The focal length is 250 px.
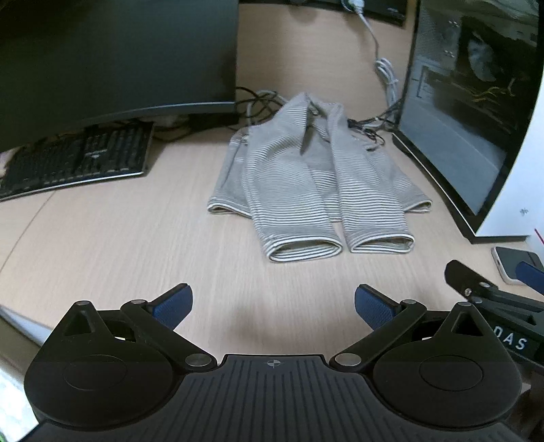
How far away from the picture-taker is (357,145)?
40.4cm

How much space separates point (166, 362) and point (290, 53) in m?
0.608

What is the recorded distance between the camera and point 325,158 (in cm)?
45.0

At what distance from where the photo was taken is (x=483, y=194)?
0.272 meters

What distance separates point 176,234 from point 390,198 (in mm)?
285

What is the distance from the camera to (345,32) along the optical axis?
1.458 ft

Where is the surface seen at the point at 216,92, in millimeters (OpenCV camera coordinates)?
(-94, -210, 361)

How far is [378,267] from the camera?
0.907ft

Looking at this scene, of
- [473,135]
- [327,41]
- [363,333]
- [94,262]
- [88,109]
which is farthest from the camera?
[327,41]

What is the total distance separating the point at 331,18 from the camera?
0.423m

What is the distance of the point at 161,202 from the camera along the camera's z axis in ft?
1.119

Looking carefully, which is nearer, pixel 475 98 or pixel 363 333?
pixel 363 333

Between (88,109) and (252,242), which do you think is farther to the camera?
(88,109)

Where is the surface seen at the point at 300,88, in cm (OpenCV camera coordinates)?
(6.1, -32.3, 54.2)

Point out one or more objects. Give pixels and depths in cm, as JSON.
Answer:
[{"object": "keyboard", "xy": [75, 160], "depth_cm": 35.7}, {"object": "grey-and-white striped garment", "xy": [306, 190], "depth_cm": 35.3}, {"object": "wooden desk", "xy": [119, 245], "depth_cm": 27.1}, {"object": "monitor", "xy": [112, 58], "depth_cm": 29.5}]

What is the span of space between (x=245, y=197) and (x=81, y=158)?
13.37 inches

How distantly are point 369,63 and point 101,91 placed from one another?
58.5 centimetres

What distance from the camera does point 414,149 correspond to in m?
0.464
